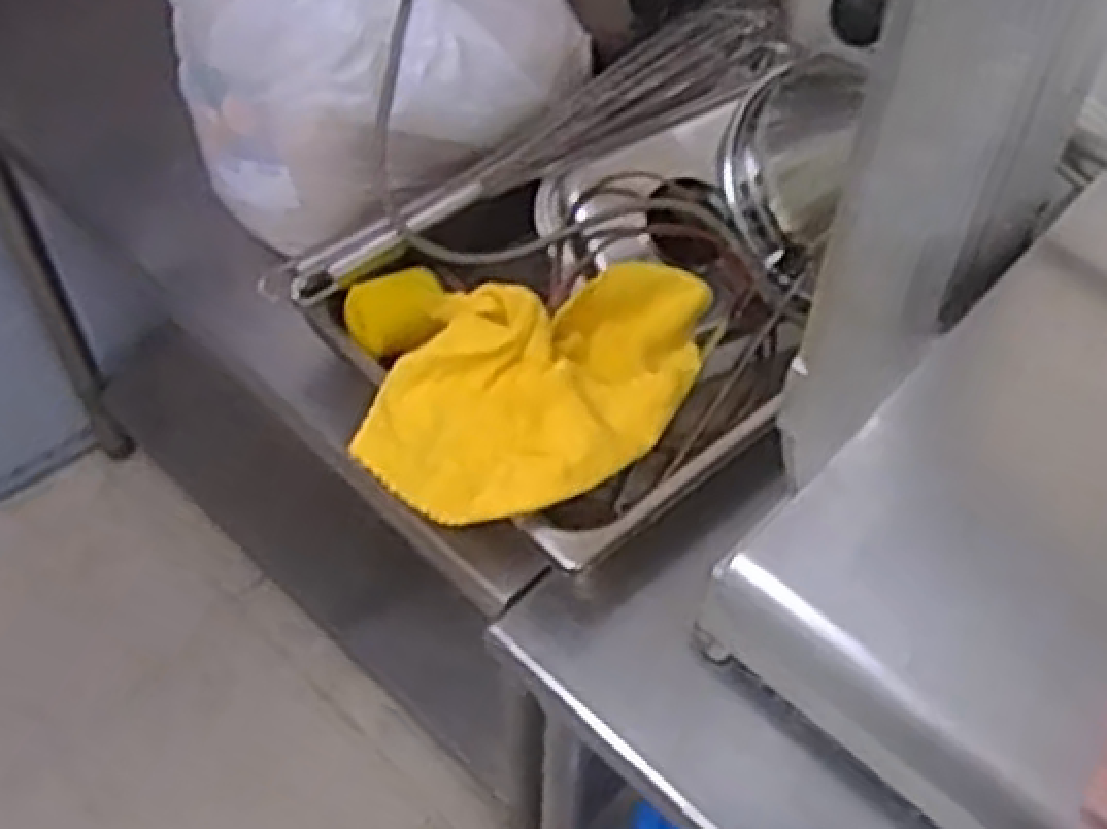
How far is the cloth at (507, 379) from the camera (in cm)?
90.8
